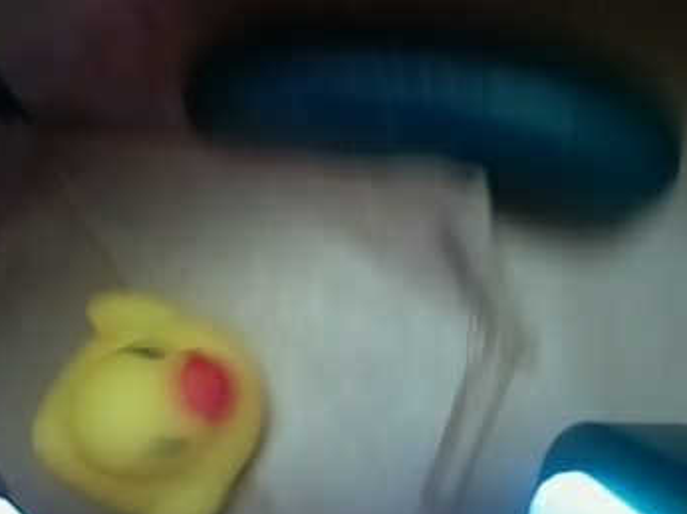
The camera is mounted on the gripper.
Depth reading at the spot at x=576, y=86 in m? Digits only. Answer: 0.096
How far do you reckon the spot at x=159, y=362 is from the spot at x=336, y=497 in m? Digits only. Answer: 0.034
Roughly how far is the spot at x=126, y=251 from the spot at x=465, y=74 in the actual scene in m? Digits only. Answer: 0.062
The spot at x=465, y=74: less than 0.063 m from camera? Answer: no
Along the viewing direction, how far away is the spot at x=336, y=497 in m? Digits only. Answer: 0.101
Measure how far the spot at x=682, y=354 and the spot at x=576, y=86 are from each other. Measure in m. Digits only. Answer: 0.044
